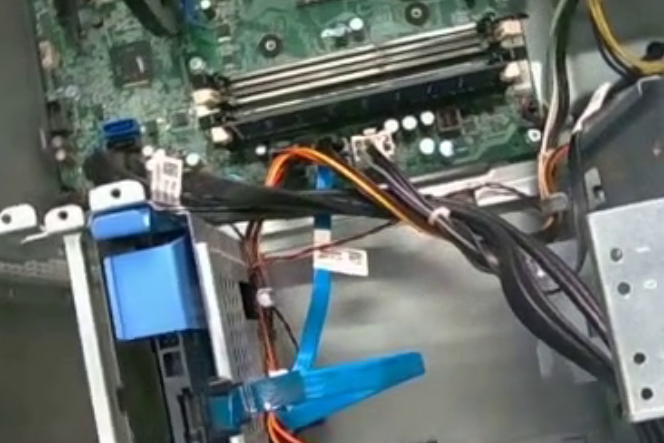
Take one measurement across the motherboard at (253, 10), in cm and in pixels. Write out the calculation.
Physical span ≈ 25.5 cm
Endpoints: (33, 13), (521, 8)
Span in the image = √((521 − 33)² + (13 − 8)²) = 488 px
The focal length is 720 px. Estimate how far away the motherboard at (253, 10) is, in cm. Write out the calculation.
Distance from the camera = focal length × physical span / span in the image = 720 × 25.5 / 488 = 37.6 cm
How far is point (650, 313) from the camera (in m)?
0.205
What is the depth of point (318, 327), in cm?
30.9
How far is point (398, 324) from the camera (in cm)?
37.5
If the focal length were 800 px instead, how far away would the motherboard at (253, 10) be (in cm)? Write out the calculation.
Distance from the camera = focal length × physical span / span in the image = 800 × 25.5 / 488 = 41.8 cm
